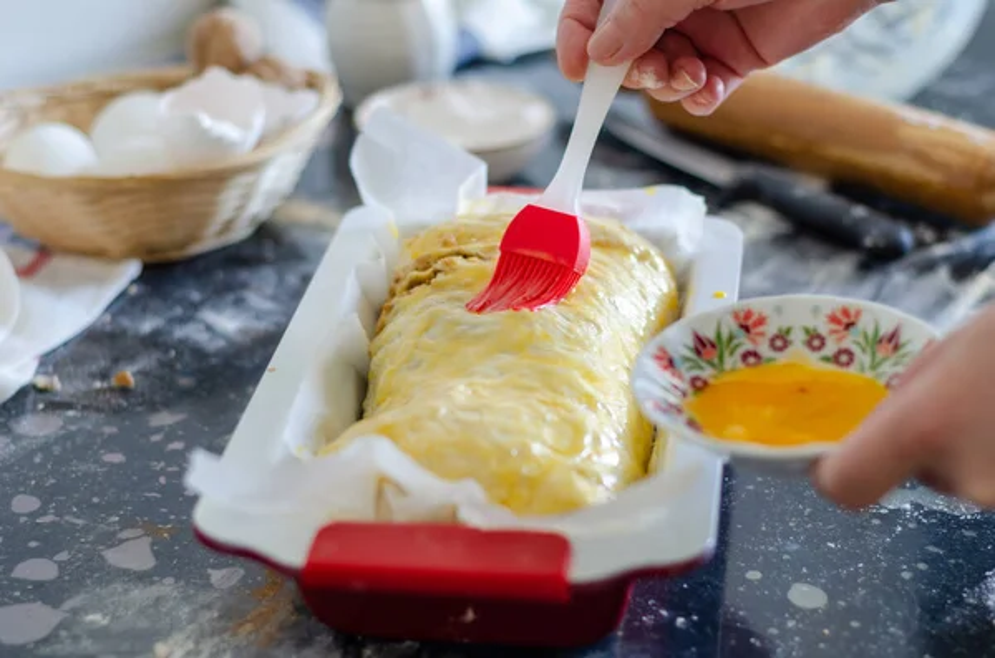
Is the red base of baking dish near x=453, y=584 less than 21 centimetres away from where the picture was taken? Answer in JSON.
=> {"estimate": false}
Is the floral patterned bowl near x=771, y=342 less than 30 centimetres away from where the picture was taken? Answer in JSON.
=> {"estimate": false}
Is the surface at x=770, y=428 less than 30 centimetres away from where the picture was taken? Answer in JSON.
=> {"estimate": false}
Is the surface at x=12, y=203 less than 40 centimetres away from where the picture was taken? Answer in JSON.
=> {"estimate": false}
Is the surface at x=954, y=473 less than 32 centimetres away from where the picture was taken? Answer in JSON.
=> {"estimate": false}
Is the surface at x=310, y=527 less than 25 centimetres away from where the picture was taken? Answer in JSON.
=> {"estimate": false}
